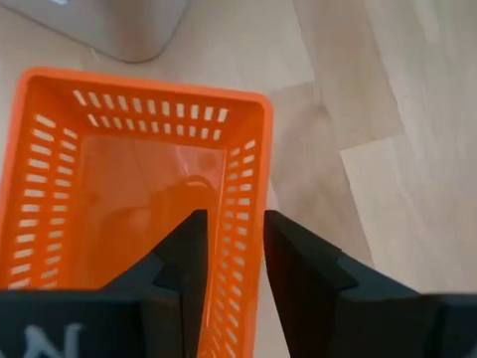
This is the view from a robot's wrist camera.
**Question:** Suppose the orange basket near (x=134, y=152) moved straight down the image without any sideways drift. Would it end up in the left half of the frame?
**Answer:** Yes

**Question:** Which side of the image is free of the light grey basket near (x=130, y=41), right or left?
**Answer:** Right

